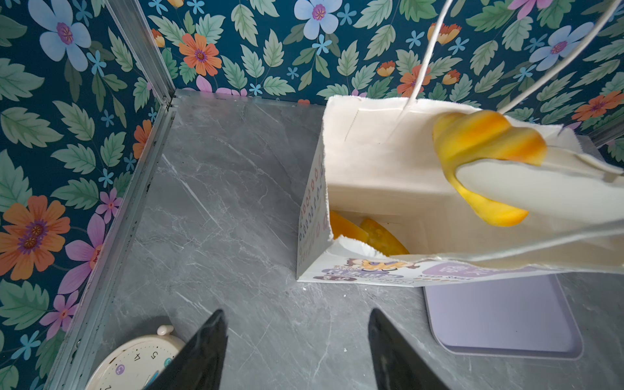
What's the z-distance of the surface at <268, 260> from the camera?
A: 42 in
B: 15 in
C: 25 in
-> B: 15 in
Which is nearer in depth, the surface at <395, 359> or the surface at <437, 148>?
A: the surface at <437, 148>
B: the surface at <395, 359>
-> B: the surface at <395, 359>
From where the camera sits, does the surface at <228, 162> lie nearer than the surface at <375, 137>?
A: Yes
B: No
-> B: No
Please give distance of the surface at <268, 260> from the surface at <298, 57>.
A: 16 in
B: 11 in
C: 8 in
D: 6 in
-> A: 16 in
